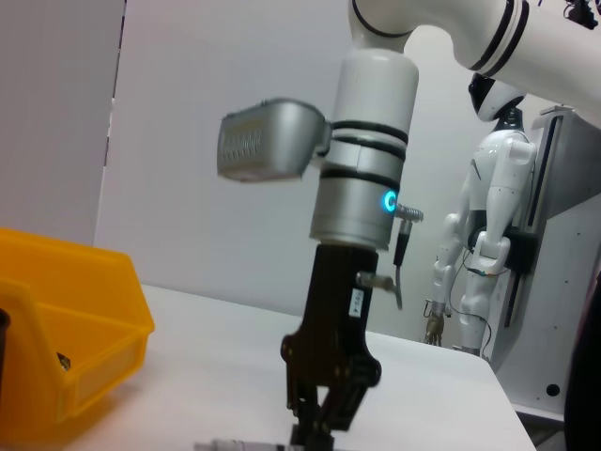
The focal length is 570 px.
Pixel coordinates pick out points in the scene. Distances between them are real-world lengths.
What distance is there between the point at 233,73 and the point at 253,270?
0.287 metres

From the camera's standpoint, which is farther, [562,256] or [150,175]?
[562,256]

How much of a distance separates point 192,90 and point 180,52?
0.055m

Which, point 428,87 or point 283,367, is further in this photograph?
point 428,87

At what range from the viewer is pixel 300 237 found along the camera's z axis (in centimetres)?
84.5

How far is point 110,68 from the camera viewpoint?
0.813 m

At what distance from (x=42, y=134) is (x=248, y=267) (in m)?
0.331

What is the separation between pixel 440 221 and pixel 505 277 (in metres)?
0.466

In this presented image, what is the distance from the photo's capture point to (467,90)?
90.86 inches

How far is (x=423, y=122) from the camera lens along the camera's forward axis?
2363 mm

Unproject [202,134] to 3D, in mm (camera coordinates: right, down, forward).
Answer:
(-134, -136, 834)

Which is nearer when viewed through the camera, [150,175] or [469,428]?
[469,428]

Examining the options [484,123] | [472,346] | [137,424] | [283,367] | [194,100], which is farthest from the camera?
[484,123]

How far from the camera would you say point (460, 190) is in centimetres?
235.5

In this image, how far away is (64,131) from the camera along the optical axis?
0.735 metres

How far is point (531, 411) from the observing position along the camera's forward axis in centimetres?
197.4

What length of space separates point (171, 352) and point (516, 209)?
153.0 cm

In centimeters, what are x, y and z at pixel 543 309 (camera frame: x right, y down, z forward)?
(84.3, 27.7, 195.4)

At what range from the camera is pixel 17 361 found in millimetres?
385

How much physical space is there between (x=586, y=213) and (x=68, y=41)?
1.714 meters

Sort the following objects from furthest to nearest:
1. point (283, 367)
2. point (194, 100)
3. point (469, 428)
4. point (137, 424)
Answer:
point (194, 100) → point (283, 367) → point (469, 428) → point (137, 424)

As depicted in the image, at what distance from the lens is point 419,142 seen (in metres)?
2.375

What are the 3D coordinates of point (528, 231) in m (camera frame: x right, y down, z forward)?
(0.795, 0.013, 1.957)
